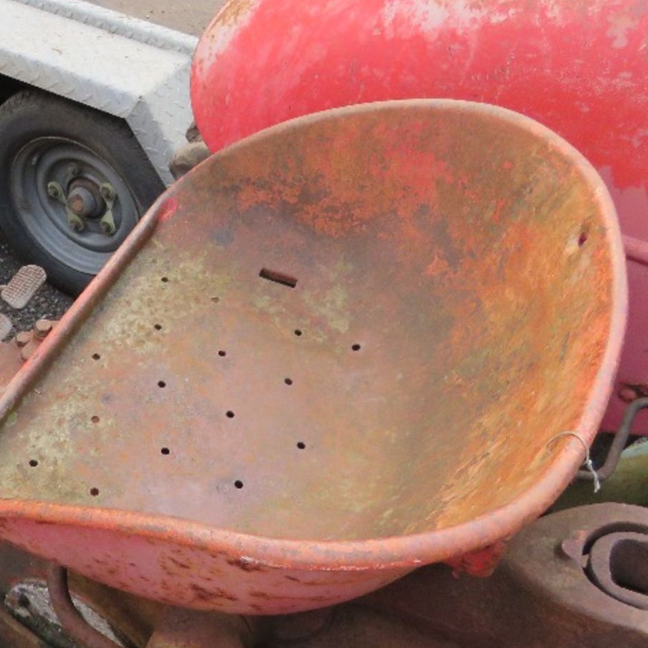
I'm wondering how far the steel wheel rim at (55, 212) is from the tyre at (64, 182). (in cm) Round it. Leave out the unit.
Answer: 7
